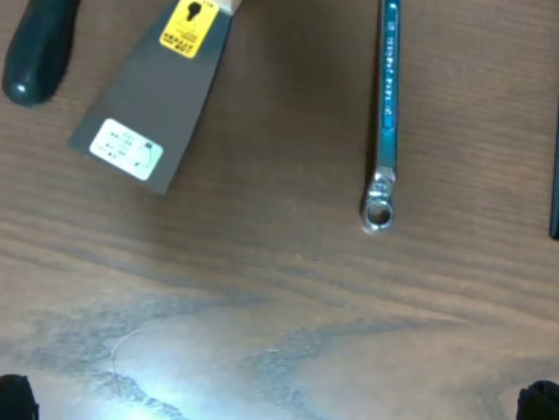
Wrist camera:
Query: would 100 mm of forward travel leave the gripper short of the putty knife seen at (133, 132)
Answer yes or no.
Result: yes
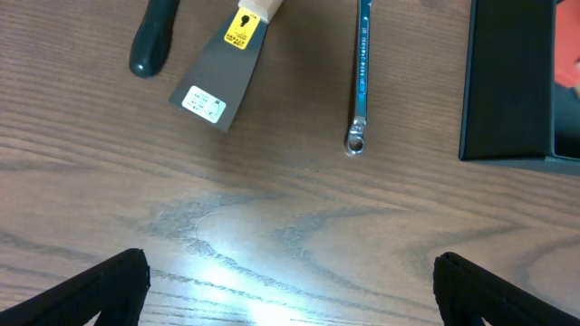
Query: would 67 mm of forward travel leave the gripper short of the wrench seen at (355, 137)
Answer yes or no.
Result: yes
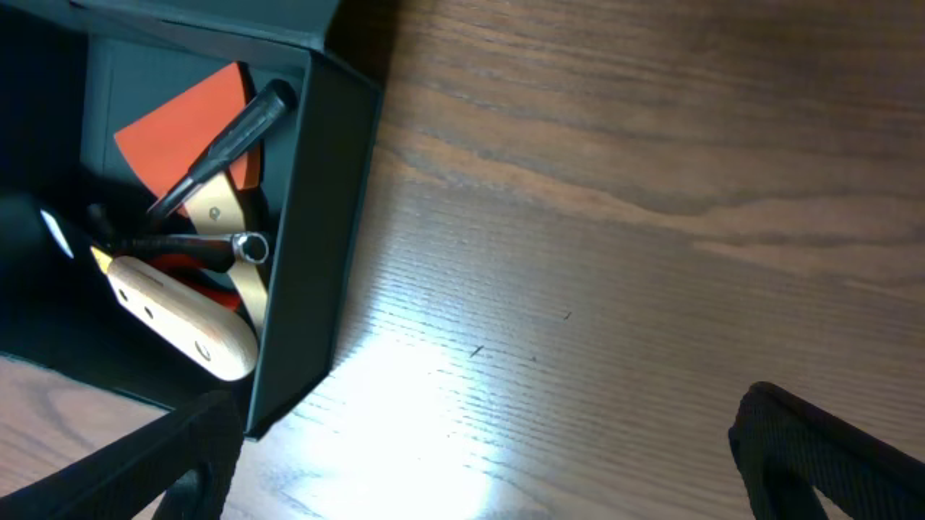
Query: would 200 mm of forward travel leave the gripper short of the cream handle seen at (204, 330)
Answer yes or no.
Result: no
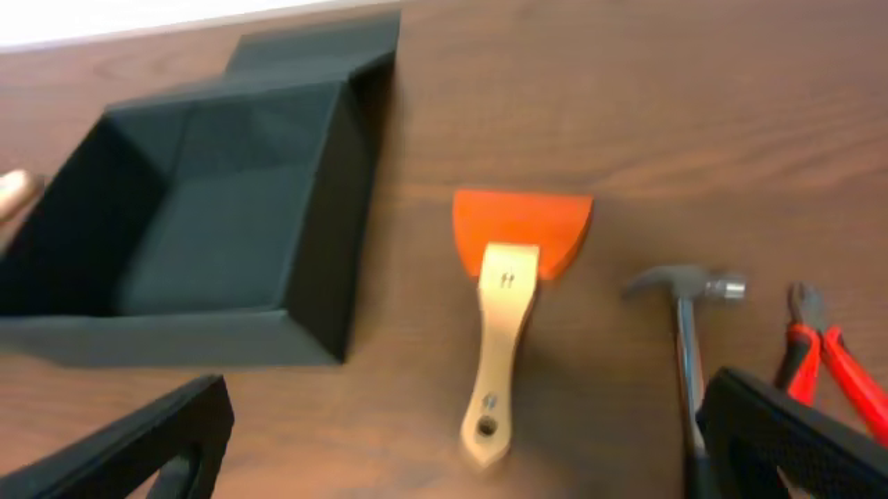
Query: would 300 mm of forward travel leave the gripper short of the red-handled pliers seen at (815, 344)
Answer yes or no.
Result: no
